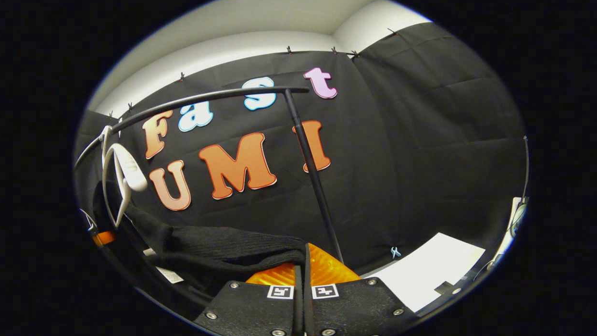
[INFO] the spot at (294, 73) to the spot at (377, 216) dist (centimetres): 130.1
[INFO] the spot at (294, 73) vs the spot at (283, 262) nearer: spot at (283, 262)
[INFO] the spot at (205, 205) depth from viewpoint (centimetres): 75.5
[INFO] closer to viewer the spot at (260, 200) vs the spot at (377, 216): spot at (260, 200)
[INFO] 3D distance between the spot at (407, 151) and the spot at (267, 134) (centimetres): 96.7
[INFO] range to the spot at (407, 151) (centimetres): 89.0
